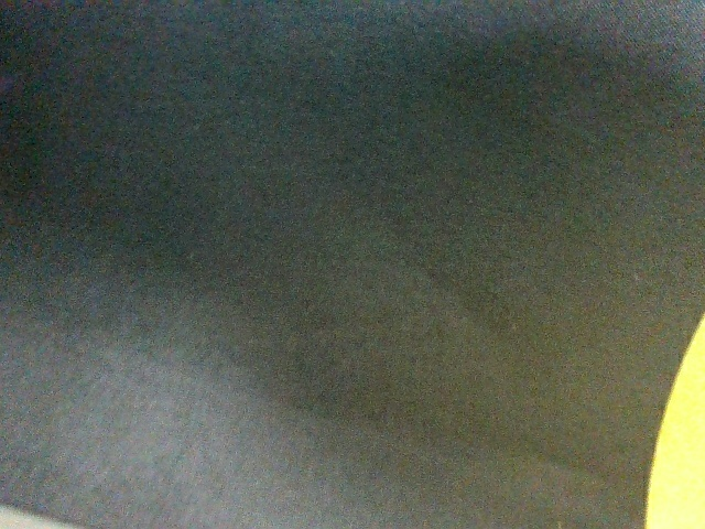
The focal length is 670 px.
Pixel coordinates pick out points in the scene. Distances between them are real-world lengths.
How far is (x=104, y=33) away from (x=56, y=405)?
0.271 feet

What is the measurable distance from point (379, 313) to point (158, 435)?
0.06 metres

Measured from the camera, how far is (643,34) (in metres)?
0.15

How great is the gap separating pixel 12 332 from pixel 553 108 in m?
0.13

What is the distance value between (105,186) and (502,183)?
0.09 meters

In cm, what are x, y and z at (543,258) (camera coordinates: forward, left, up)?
(14.7, -4.2, 0.2)

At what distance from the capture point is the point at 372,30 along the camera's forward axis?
0.484ft

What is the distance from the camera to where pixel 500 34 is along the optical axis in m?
0.15

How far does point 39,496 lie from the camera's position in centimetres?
14.9

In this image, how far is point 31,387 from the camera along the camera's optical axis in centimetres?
15.0

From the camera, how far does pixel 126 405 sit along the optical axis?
0.15 metres

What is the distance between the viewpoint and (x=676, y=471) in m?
0.15

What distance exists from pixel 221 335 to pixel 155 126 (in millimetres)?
49

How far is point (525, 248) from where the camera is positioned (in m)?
0.15

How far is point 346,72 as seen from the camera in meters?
0.15

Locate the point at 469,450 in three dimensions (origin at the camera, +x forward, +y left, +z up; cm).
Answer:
(14.8, -2.5, -4.1)

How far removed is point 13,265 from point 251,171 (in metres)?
0.06

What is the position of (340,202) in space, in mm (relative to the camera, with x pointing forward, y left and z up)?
(148, 3, 14)
